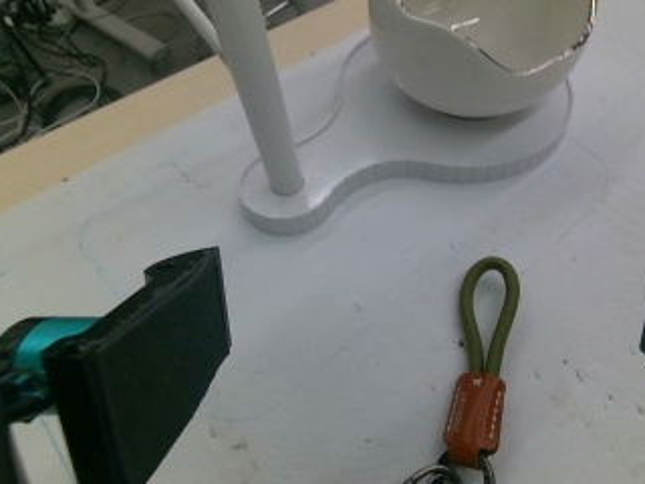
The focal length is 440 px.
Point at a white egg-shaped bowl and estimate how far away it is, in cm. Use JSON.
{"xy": [474, 55], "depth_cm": 22.4}
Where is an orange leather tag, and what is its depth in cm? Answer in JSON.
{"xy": [472, 428], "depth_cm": 18.4}
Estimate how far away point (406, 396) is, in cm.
20.6
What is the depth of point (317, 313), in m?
0.228
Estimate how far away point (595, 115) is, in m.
0.318
